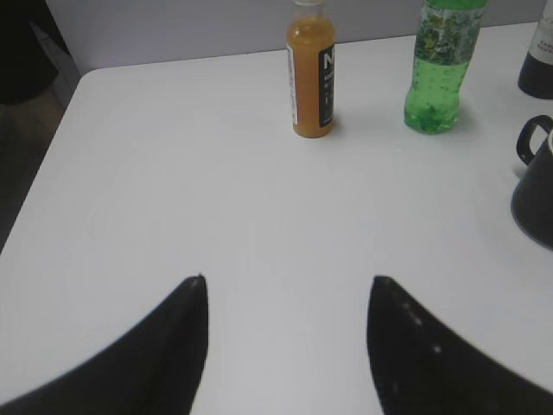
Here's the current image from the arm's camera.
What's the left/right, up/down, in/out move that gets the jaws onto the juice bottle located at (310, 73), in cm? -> right by 2.7 centimeters, up by 3.8 centimeters and forward by 33.7 centimeters
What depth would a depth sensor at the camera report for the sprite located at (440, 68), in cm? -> 41.1 centimeters
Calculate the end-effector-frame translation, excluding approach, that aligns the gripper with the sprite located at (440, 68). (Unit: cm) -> right by 15.1 centimeters and up by 4.3 centimeters
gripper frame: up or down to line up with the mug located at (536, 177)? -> down
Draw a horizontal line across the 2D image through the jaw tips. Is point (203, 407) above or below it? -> below
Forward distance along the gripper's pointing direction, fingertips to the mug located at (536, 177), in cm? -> 22.5 centimeters
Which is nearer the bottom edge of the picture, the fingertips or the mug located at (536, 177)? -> the fingertips
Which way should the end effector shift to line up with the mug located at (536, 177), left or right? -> right
